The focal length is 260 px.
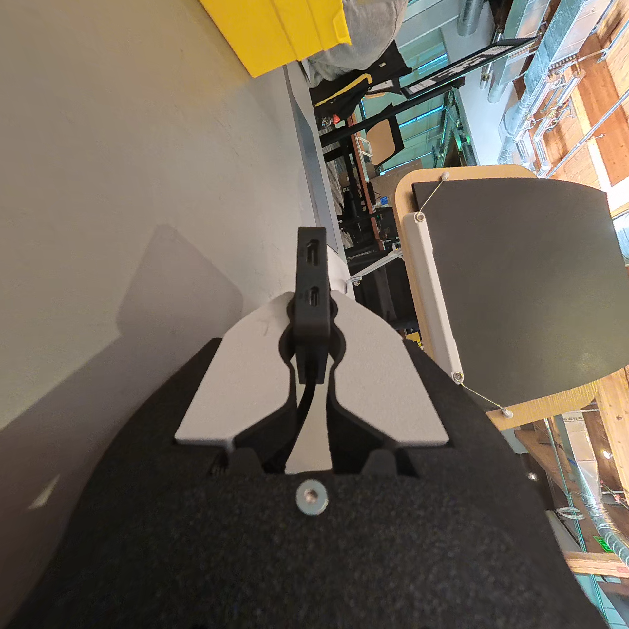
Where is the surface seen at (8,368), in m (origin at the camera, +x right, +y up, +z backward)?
(-0.079, -0.014, -0.068)

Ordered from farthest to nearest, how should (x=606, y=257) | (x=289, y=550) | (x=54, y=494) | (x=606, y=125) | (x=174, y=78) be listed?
1. (x=606, y=125)
2. (x=606, y=257)
3. (x=174, y=78)
4. (x=54, y=494)
5. (x=289, y=550)

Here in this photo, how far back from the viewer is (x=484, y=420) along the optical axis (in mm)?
67

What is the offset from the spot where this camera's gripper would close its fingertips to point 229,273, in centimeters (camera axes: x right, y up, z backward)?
(-5.3, 1.6, -2.3)

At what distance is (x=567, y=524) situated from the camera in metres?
4.949

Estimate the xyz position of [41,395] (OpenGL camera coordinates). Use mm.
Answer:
(-75, -22, -73)

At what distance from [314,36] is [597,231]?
0.509 metres

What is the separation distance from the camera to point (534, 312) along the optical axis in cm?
34.3

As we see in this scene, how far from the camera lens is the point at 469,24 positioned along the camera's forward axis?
442.2cm

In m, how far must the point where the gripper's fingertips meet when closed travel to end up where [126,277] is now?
0.083

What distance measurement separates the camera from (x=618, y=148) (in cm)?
298.9

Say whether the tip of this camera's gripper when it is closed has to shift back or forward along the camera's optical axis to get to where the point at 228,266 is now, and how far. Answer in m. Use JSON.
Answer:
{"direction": "forward", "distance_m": 0.024}

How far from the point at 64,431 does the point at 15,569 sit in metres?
0.030

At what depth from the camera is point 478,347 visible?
312 mm

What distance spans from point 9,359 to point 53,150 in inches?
2.79

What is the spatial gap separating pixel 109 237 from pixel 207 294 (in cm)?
5.1

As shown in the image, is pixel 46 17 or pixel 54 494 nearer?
pixel 54 494

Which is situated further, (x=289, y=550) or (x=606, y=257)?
(x=606, y=257)

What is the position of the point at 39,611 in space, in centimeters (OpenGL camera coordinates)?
(-4.1, -4.5, -4.0)

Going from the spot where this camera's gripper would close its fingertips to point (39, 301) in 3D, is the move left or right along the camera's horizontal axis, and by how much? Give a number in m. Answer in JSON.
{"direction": "left", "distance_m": 0.080}

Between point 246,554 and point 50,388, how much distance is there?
74mm

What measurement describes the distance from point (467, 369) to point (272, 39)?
38.5 centimetres

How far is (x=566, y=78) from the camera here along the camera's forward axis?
3.168 meters

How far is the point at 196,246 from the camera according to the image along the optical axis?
0.470ft

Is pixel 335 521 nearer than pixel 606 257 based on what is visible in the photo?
Yes

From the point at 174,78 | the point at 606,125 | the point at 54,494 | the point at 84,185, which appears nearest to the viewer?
the point at 54,494

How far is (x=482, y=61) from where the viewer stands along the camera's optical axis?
700 mm
